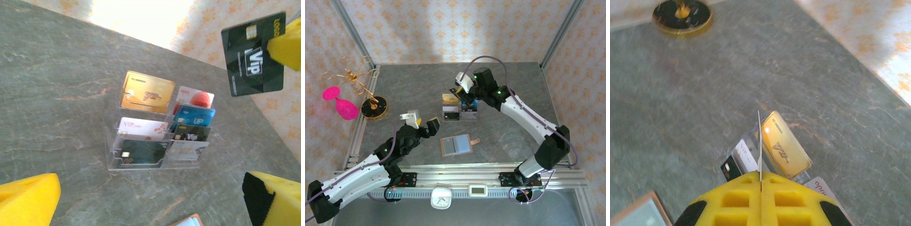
Is the black credit card @ (254, 54) beyond where the jaws end up after a 20 cm advance along their pointing direction?
No
Depth of the card holder @ (161, 159) from the viewer (cm)?
32.9 cm
what in-plane offset gets the end effector aligned with the black credit card @ (254, 54) in the wrist cam view
I need it in cm.
Right by 10.5 cm and up by 4.5 cm
Forward gap along the gripper's axis between gripper tips and the stand @ (160, 134) (cm)?
20.3 cm
Does the card holder @ (161, 159) appear on the left or right relative to the tool tip?
Right
The stand @ (160, 134) sits on which side of the fingers, left or right?
Right
